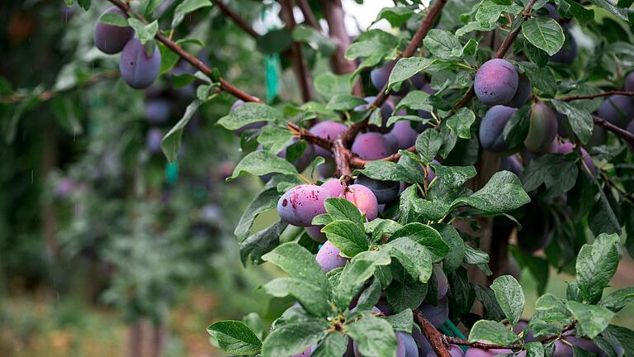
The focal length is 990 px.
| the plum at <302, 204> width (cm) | 4 |
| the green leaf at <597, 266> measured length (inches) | 2 |
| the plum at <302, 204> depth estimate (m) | 0.84 |
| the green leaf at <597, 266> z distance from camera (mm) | 762 |
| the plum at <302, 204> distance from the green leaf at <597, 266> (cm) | 25 |
